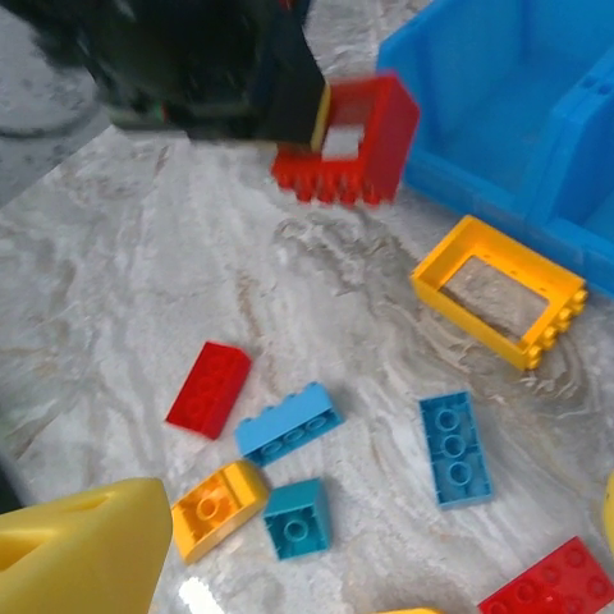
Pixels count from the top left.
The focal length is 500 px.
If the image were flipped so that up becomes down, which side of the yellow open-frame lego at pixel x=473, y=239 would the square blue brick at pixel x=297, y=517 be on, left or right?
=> left
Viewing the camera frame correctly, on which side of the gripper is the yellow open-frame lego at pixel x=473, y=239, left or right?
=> right
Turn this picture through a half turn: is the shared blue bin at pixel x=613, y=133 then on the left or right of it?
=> left
